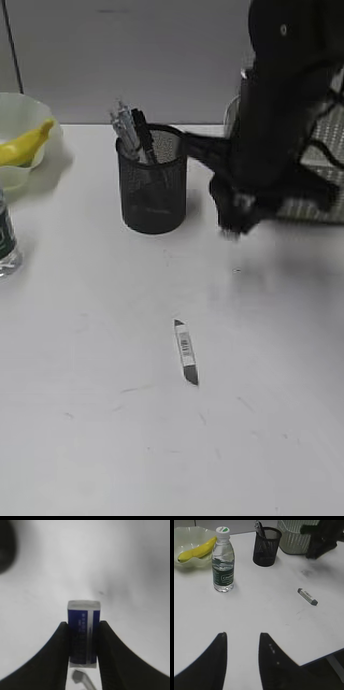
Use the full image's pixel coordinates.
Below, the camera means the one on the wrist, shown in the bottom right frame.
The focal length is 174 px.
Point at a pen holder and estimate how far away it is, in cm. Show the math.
Pixel: (266, 549)
Opposite edges: (261, 565), (270, 527)
Size in pixels = √((270 − 261)² + (565 − 527)²) = 39 px
Real size ≈ 12.5 cm
Depth = focal length × real size / size in pixels = 174 × 12.5 / 39 = 55.8 cm
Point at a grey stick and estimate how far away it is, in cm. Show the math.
Pixel: (307, 596)
Opposite edges: (298, 588), (316, 605)
Size in pixels = √((316 − 298)² + (605 − 588)²) = 25 px
Real size ≈ 6.7 cm
Depth = focal length × real size / size in pixels = 174 × 6.7 / 25 = 46.6 cm
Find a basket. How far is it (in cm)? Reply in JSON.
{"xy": [290, 539], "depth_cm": 60.0}
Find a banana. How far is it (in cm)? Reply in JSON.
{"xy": [197, 551], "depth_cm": 56.1}
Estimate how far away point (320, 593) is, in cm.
51.9
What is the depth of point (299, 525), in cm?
71.7
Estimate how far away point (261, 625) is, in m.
0.429
